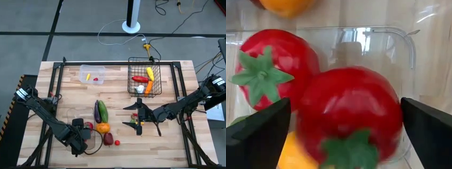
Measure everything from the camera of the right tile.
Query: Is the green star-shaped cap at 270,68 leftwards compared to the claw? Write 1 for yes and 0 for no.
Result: 1
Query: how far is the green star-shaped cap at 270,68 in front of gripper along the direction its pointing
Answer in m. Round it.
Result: 0.02 meters
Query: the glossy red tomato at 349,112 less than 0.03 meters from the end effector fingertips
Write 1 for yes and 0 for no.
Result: 1
